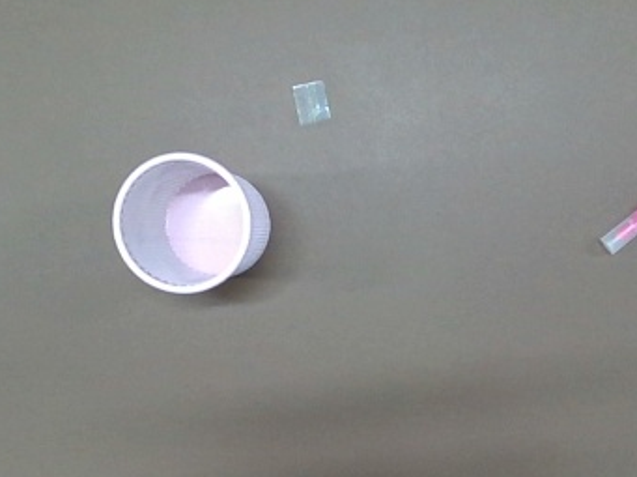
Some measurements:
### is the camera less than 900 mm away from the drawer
Not in view

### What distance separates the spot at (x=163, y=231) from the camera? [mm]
566

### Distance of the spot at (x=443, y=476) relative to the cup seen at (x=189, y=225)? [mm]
281

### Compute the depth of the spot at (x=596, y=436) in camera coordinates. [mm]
546

